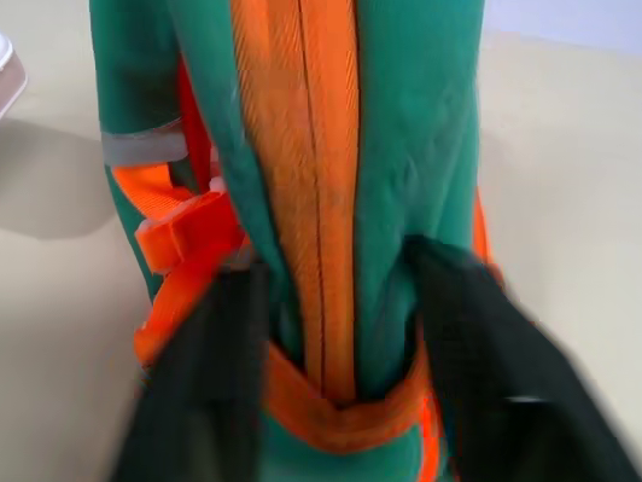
the spot at <384, 367> camera range = 9.8 centimetres
the spot at <412, 197> ↔ the spot at <351, 244> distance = 1.4 centimetres
sensor-to-spot at <351, 244> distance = 8.6 centimetres
the spot at <272, 108> z distance from camera = 7.8 centimetres
farther object (the spot at <290, 389> | the spot at <226, 12>) = the spot at <290, 389>
distance camera to the spot at <412, 197> = 8.6 centimetres
